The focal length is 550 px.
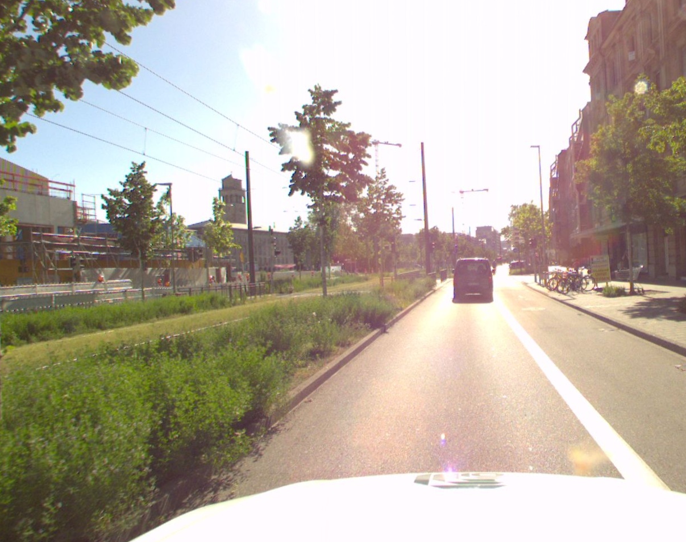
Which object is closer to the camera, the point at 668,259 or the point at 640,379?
the point at 640,379

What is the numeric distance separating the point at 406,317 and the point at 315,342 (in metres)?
6.46

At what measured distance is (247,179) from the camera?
39.6m

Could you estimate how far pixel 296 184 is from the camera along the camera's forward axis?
539 inches

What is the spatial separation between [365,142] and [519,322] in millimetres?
6011

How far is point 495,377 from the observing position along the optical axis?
718 centimetres

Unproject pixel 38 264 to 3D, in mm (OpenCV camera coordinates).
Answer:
(-17659, -412, 37565)

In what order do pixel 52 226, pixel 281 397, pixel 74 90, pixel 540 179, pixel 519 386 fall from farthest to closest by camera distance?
pixel 52 226 → pixel 540 179 → pixel 519 386 → pixel 281 397 → pixel 74 90

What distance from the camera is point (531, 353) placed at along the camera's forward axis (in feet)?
29.9

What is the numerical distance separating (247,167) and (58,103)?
117 ft

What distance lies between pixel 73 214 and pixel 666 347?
45.0 m

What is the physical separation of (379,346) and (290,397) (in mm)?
4840

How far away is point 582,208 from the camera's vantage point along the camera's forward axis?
73823 mm

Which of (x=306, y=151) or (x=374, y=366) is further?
(x=306, y=151)

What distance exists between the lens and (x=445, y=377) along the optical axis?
7366mm

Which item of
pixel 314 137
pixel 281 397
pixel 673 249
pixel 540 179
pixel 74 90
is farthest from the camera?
pixel 540 179

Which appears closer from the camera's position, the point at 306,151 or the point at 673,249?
the point at 306,151

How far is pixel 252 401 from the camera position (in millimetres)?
4279

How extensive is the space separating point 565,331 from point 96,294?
1916 cm

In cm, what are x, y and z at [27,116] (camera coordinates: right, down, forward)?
(-212, -107, 435)

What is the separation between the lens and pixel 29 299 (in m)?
20.9

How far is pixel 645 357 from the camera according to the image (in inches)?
318

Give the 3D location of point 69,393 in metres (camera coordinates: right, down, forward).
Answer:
(-1.71, 0.78, 4.03)
